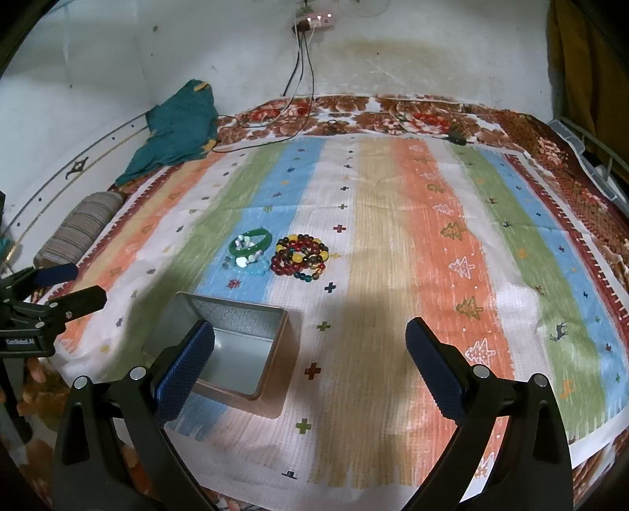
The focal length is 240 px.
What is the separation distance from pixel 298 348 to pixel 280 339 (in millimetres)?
57

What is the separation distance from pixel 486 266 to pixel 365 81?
901 mm

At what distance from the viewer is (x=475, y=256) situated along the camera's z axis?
0.31 metres

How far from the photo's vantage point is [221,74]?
0.85 m

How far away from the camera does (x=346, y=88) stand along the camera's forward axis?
0.84m

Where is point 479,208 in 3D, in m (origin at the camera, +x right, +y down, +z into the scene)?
(0.322, -0.093, 0.385)

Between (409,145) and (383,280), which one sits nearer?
(383,280)

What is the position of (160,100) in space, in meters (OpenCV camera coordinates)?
(-0.870, -0.883, 0.948)

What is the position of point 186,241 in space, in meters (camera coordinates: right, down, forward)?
(-0.243, -0.028, 0.417)

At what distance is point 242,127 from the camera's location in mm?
880

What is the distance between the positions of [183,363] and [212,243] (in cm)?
36.1

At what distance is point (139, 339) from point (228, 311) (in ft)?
0.56

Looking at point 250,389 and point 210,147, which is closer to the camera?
point 250,389

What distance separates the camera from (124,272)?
1.247 feet

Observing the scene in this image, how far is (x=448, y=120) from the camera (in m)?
0.68

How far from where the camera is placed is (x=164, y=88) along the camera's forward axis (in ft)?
2.94

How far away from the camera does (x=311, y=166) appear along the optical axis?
1.850 ft

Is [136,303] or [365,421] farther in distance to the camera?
[136,303]

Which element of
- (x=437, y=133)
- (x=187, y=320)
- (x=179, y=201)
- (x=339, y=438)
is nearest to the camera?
(x=339, y=438)

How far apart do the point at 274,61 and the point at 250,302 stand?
40.68 inches

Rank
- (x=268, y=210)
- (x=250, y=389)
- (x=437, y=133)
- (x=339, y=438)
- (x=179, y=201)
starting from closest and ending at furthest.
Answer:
(x=339, y=438)
(x=250, y=389)
(x=268, y=210)
(x=179, y=201)
(x=437, y=133)

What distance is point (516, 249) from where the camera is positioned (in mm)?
305

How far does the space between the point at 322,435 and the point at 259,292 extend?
202 mm
